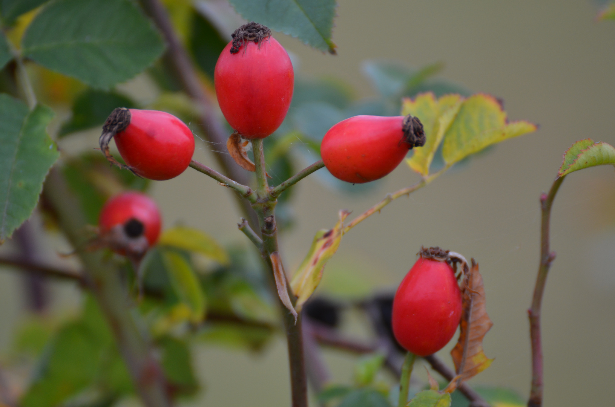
Q: How wide is the red rose hip seen at 254,81 from the gripper's point of view in inches?
A: 0.5 inches
Q: How long is the yellowing leaf seen at 471,328 in actual size in inches?
A: 0.8 inches
Q: Give an estimate of the overall length of the red rose hip seen at 254,81. I need it in inches.
A: 0.7 inches
Q: How long is the yellow leaf seen at 316,260 please in inches?
A: 0.7 inches
